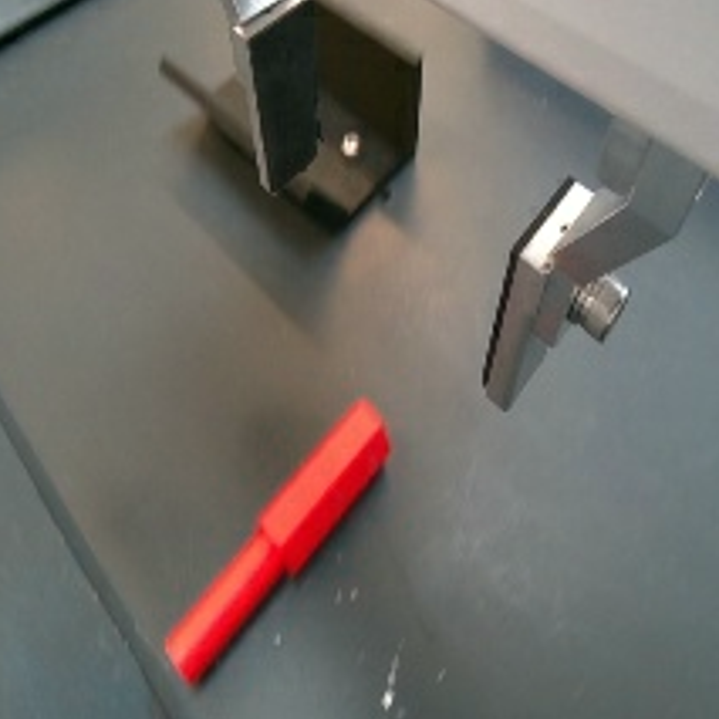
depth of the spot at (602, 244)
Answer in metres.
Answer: Its depth is about 0.095 metres.
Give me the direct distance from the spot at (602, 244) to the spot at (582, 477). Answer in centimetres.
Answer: That's roughly 14.5 centimetres.
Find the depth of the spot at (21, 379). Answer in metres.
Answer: Close to 0.248 metres.
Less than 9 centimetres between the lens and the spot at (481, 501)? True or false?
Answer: False.
